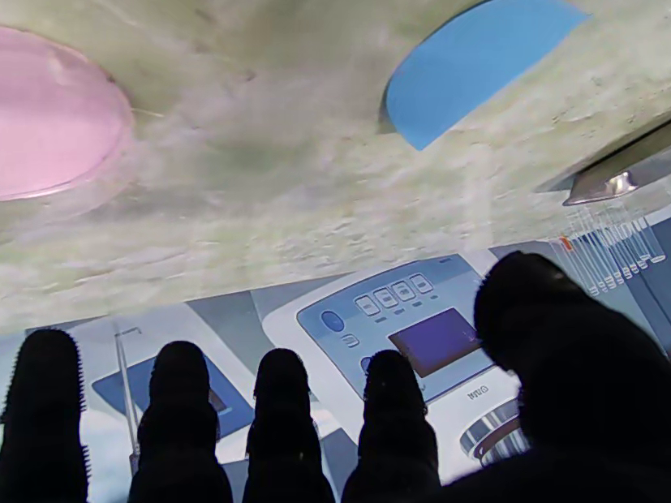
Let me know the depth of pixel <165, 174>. 18.9 cm
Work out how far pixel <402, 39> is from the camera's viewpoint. 16.5 cm
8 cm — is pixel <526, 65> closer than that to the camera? no
